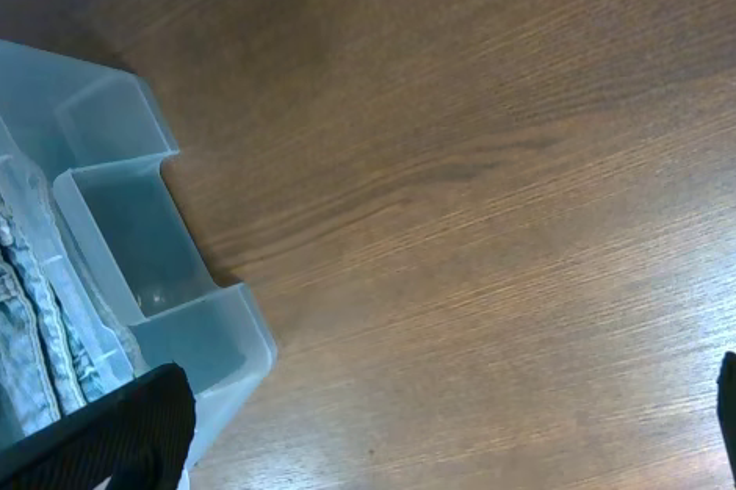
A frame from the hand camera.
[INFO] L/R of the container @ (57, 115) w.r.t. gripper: left
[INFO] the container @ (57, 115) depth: 36.6 cm
